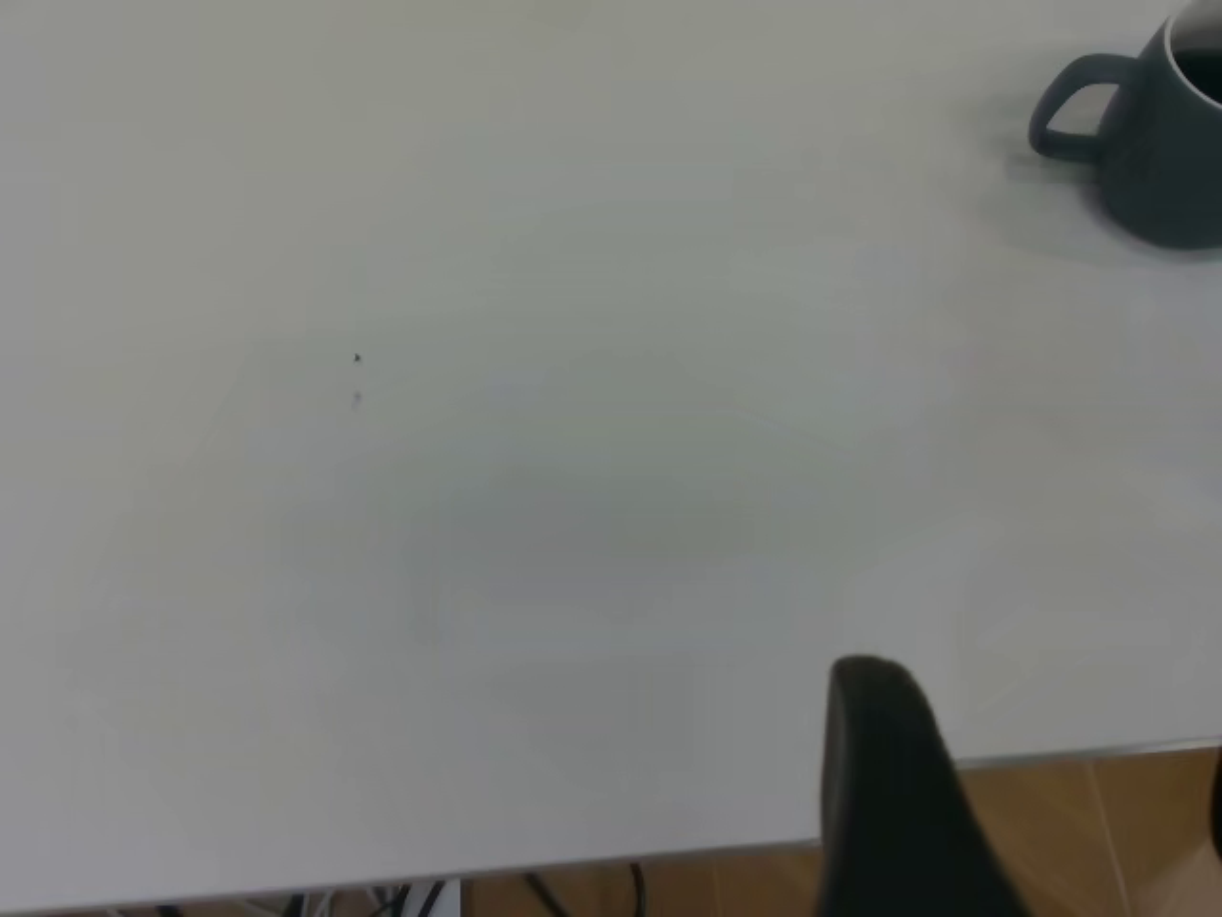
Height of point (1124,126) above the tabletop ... 42 mm.
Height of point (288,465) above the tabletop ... 0 mm.
